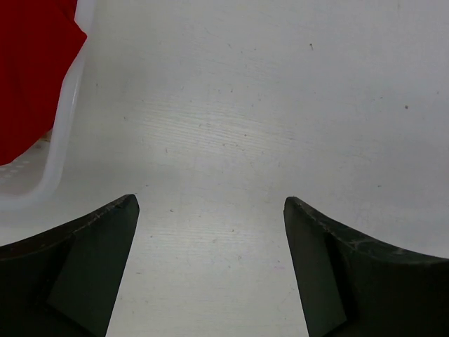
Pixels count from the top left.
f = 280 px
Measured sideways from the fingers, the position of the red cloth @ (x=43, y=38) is 17.1 centimetres to the left.
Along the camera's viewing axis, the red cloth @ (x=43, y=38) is 27.1 centimetres out.
